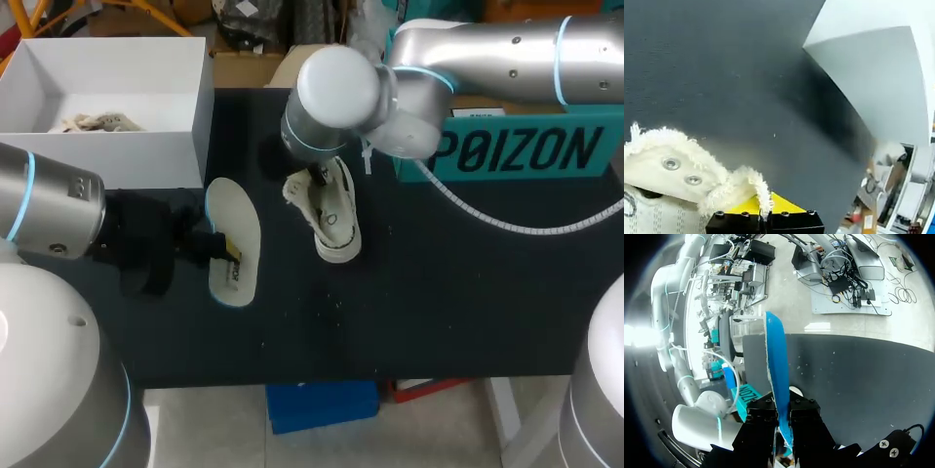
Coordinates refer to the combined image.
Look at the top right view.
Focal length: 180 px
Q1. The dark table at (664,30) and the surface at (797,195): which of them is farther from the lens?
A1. surface at (797,195)

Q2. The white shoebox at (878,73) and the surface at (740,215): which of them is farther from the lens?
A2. white shoebox at (878,73)

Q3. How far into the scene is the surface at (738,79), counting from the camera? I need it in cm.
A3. 17.8

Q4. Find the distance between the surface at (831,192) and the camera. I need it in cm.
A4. 29.3

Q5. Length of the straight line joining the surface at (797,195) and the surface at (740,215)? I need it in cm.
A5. 17.7

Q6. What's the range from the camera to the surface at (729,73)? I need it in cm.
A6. 17.1

